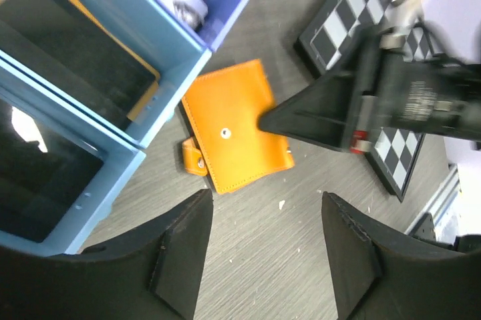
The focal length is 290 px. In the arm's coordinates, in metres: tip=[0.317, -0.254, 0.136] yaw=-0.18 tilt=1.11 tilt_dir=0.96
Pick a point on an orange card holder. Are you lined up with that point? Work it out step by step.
Orange card holder: pixel (228, 97)
Where the gripper would land if lowered straight down: (172, 191)
Error right in the picture ≈ 0.035 m
Error up in the picture ≈ 0.082 m
Picture right, in the arm's axes = (cos(yaw), sin(yaw)) = (cos(-0.18), sin(-0.18)) = (0.984, -0.179)
Picture up, in the arm's axes = (-sin(yaw), cos(yaw)) = (0.179, 0.984)
Move = error right * picture right + error up * picture up = 0.035 * (0.984, -0.179) + 0.082 * (0.179, 0.984) = (0.049, 0.074) m
Goal = tip + move = (0.317, -0.254) + (0.049, 0.074) = (0.366, -0.180) m
Length of the move = sqrt(0.049^2 + 0.074^2) = 0.089 m
Lined up (within 0.02 m)? 0.089 >= 0.02, so no
